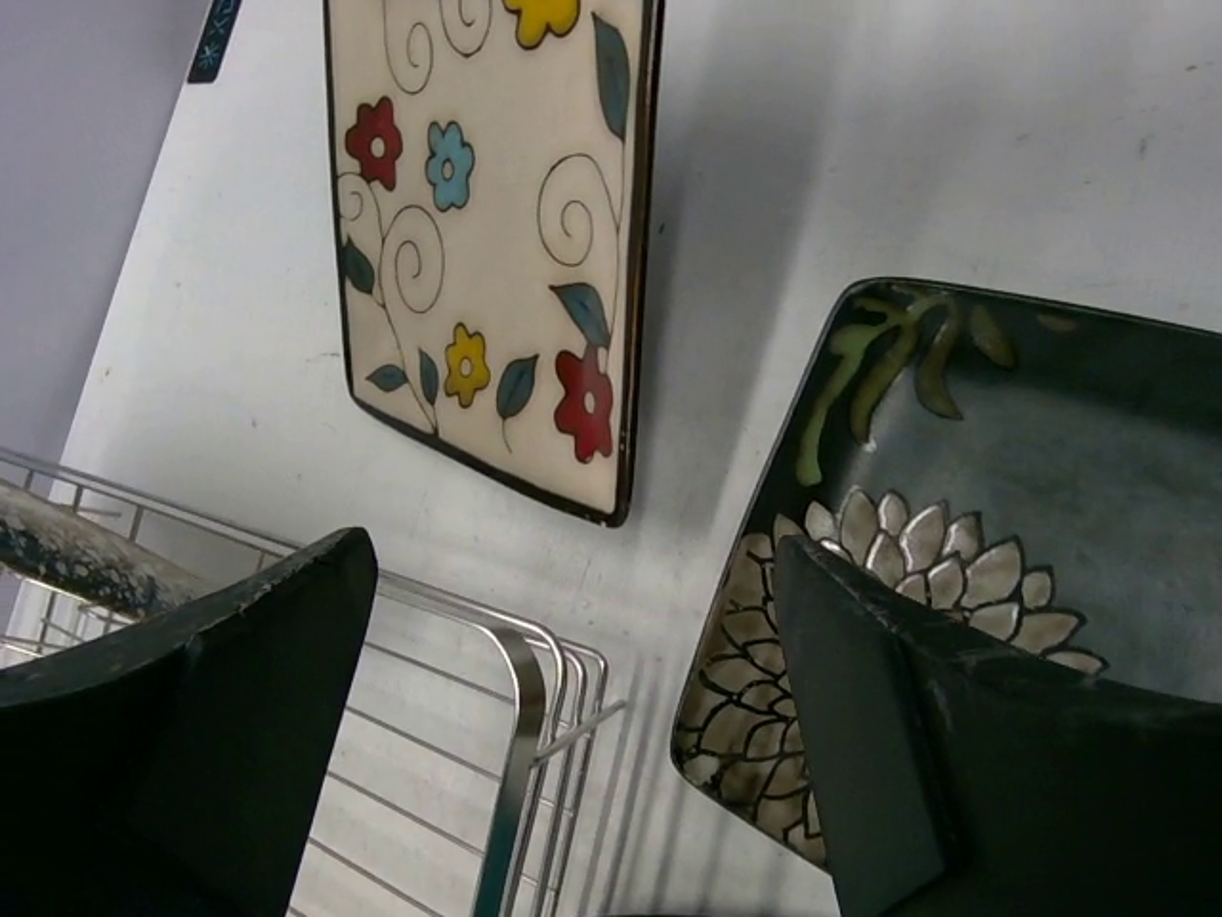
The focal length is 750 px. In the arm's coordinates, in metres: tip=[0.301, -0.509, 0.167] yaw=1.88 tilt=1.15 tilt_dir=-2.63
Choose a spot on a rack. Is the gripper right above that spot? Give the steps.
Rack: pixel (447, 812)
Where the gripper would land: (740, 587)
Gap right in the image ≈ -0.142 m
Gap up in the image ≈ -0.092 m
Image right, in the arm's axes = (cos(yaw), sin(yaw)) = (cos(1.88), sin(1.88)) = (-0.304, 0.953)
Image up, in the arm's axes = (-sin(yaw), cos(yaw)) = (-0.953, -0.304)
Move = gap right × image right + gap up × image up = -0.142 × (-0.304, 0.953) + (-0.092) × (-0.953, -0.304) = (0.131, -0.107) m
Goal = tip + move = (0.301, -0.509) + (0.131, -0.107) = (0.432, -0.616) m
Length of the move = √(0.131² + (-0.107)²) = 0.169 m
Lined up (within 0.02 m)? 0.169 ≥ 0.02, so no
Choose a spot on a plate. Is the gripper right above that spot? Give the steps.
Plate: pixel (1007, 453)
Where the gripper would land: (740, 587)
Gap right in the image ≈ 0.088 m
Gap up in the image ≈ 0.042 m
Image right, in the arm's axes = (cos(yaw), sin(yaw)) = (cos(1.88), sin(1.88)) = (-0.304, 0.953)
Image up, in the arm's axes = (-sin(yaw), cos(yaw)) = (-0.953, -0.304)
Move = gap right × image right + gap up × image up = 0.088 × (-0.304, 0.953) + 0.042 × (-0.953, -0.304) = (-0.067, 0.071) m
Goal = tip + move = (0.301, -0.509) + (-0.067, 0.071) = (0.234, -0.438) m
Length of the move = √((-0.067)² + 0.071²) = 0.098 m
Lined up (within 0.02 m)? 0.098 ≥ 0.02, so no
